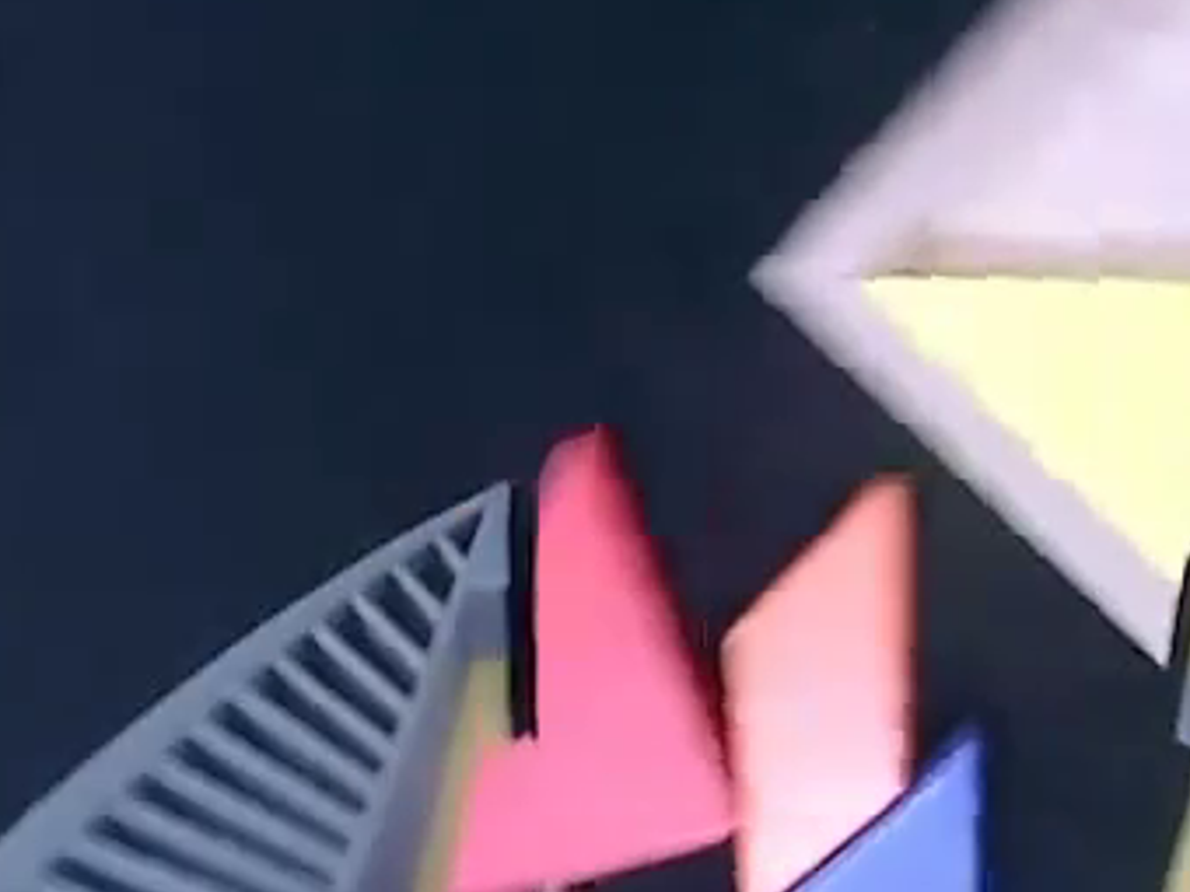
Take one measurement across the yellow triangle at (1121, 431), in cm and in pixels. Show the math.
Physical size ≈ 3.7 cm
Edges: (1121, 278), (1121, 533)
Apparent size = 533 - 278 = 255 px
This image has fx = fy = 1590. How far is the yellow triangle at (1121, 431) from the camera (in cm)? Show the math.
Distance = focal length * physical size / apparent size = 1590 * 3.7 / 255 = 23.1 cm
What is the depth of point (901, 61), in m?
0.229
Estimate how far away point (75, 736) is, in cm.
27.9
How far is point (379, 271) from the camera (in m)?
0.254
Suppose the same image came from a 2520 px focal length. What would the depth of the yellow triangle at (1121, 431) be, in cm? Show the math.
Distance = focal length * physical size / apparent size = 2520 * 3.7 / 255 = 36.6 cm
